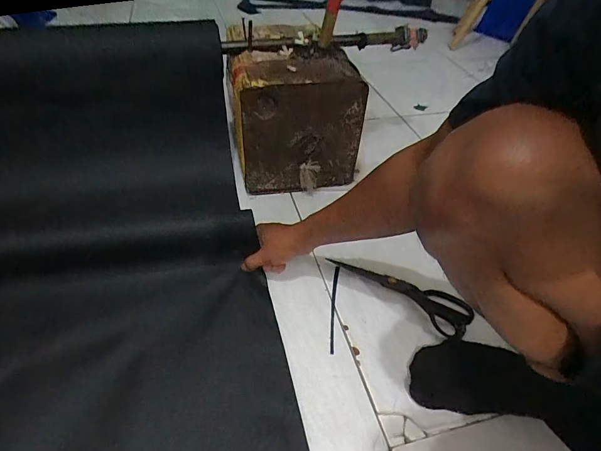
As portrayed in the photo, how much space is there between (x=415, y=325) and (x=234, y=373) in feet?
0.92

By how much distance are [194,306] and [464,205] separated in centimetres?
44.8

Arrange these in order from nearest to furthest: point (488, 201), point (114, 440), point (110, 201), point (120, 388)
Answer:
point (488, 201), point (114, 440), point (120, 388), point (110, 201)

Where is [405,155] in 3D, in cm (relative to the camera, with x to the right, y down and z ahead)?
(12.0, -8.0, 43.8)

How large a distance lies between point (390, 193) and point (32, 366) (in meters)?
0.52

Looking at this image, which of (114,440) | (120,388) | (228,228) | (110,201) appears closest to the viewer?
(114,440)

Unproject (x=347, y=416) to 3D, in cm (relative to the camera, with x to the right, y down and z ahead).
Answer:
(6.0, 24.5, 49.2)

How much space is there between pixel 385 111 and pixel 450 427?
0.88 metres

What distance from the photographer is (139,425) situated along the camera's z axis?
0.46 m

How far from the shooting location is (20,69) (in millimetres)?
641

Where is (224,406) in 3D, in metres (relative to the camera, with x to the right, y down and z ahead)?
(-0.097, 0.230, 0.487)

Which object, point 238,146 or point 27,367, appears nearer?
point 27,367

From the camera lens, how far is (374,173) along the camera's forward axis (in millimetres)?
483

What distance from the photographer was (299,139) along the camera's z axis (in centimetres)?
74.1

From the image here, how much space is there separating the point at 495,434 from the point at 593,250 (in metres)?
0.35

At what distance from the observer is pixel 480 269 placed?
0.29m

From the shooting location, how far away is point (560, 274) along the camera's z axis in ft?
0.81

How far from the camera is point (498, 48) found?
2030mm

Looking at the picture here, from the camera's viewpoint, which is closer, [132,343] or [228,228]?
[132,343]

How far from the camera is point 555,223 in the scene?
231 mm

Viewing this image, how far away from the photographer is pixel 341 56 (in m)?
0.77

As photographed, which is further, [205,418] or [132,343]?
[132,343]

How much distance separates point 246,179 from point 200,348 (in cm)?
36.1
